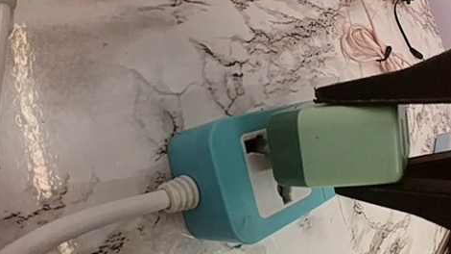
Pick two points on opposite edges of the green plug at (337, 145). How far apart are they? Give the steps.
Real size ≈ 2.5 cm
Edges: (337, 106), (337, 186)
Apparent size = 186 - 106 = 80 px
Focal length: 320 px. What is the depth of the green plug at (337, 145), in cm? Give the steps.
Depth = focal length * real size / apparent size = 320 * 2.5 / 80 = 10.0 cm
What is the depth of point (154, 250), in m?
0.12
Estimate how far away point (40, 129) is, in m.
0.10
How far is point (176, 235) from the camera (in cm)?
12.9
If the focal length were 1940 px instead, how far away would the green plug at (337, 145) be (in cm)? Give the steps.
Depth = focal length * real size / apparent size = 1940 * 2.5 / 80 = 60.6 cm
